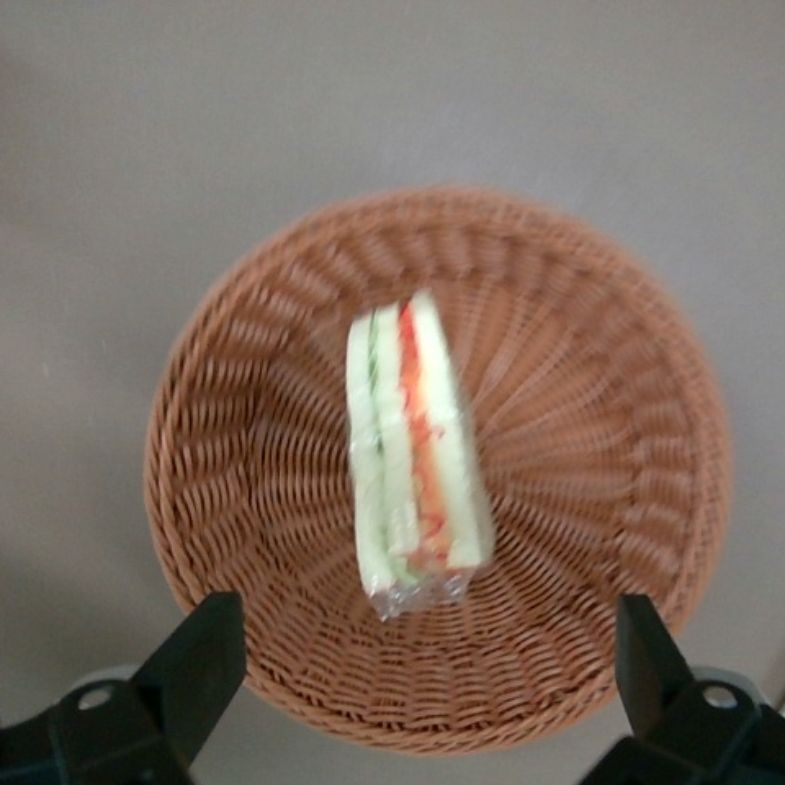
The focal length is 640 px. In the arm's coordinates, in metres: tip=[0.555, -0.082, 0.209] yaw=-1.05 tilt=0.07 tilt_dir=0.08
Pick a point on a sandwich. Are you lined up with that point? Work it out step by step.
Sandwich: at (411, 457)
Where the gripper would land: (443, 508)
Offset right in the picture ≈ -0.013 m
Offset up in the picture ≈ 0.018 m
Picture right, in the arm's axes = (cos(yaw), sin(yaw)) = (cos(-1.05), sin(-1.05)) = (0.498, -0.867)
Picture up, in the arm's axes = (-sin(yaw), cos(yaw)) = (0.867, 0.498)
Move = offset right × picture right + offset up × picture up = -0.013 × (0.498, -0.867) + 0.018 × (0.867, 0.498) = (0.009, 0.020) m
New position = tip + move = (0.555, -0.082) + (0.009, 0.020) = (0.564, -0.062) m
Distance to move = √(0.009² + 0.020²) = 0.022 m
Lined up (within 0.02 m)? 0.022 ≥ 0.02, so no
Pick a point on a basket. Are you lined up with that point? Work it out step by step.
Basket: at (609, 393)
Where the gripper would land: (443, 508)
Offset right in the picture ≈ 0.091 m
Offset up in the picture ≈ 0.034 m
Picture right, in the arm's axes = (cos(yaw), sin(yaw)) = (cos(-1.05), sin(-1.05)) = (0.498, -0.867)
Picture up, in the arm's axes = (-sin(yaw), cos(yaw)) = (0.867, 0.498)
Move = offset right × picture right + offset up × picture up = 0.091 × (0.498, -0.867) + 0.034 × (0.867, 0.498) = (0.075, -0.062) m
New position = tip + move = (0.555, -0.082) + (0.075, -0.062) = (0.630, -0.144) m
Distance to move = √(0.075² + (-0.062)²) = 0.097 m
Lined up (within 0.02 m)? 0.097 ≥ 0.02, so no
